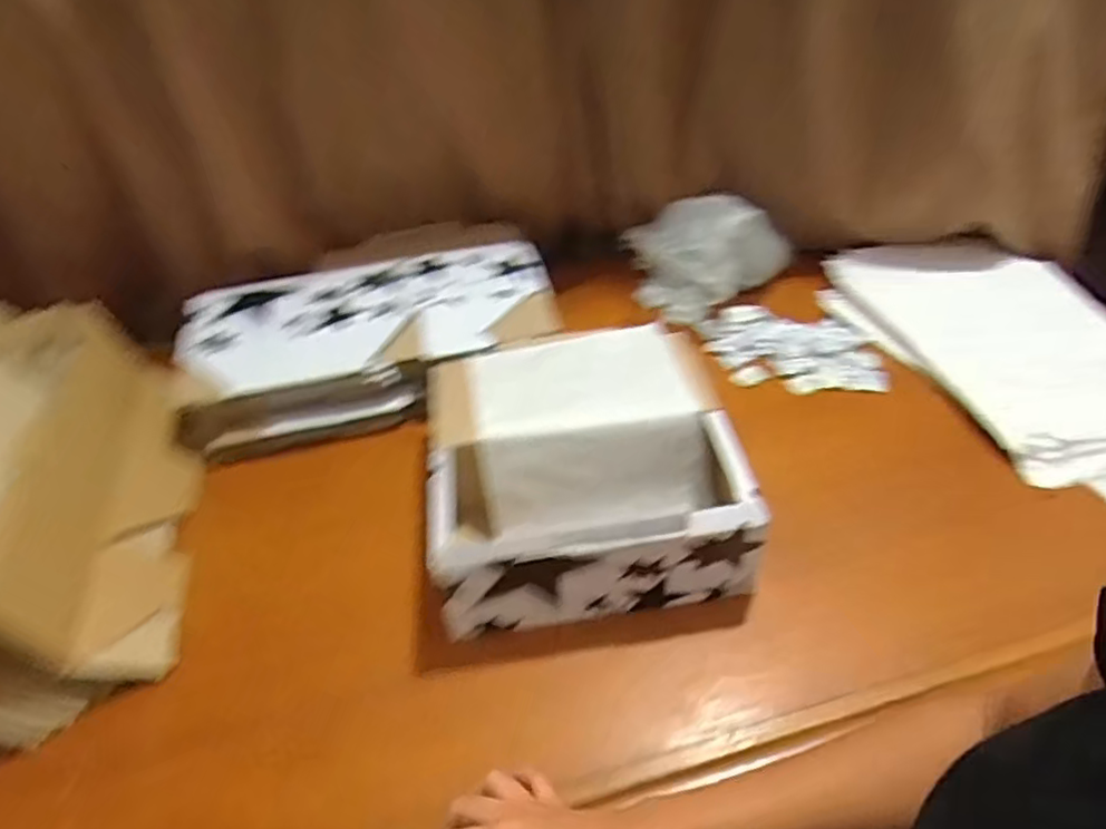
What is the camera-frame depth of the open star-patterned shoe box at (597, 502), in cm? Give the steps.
Edge pixels: (425, 515), (769, 515)
Real span across the view ~ 34.7 cm
Apparent span = 769 - 425 = 344 px
Focal length ~ 730 px
Distance = focal length * real span / apparent span = 730 * 34.7 / 344 = 73.6 cm
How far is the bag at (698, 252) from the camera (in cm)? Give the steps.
Edge pixels: (636, 296), (770, 218)
Real span across the view ~ 21.1 cm
Apparent span = sqrt((770 - 636)**2 + (296 - 218)**2) = 155 px
Distance = focal length * real span / apparent span = 730 * 21.1 / 155 = 99.4 cm
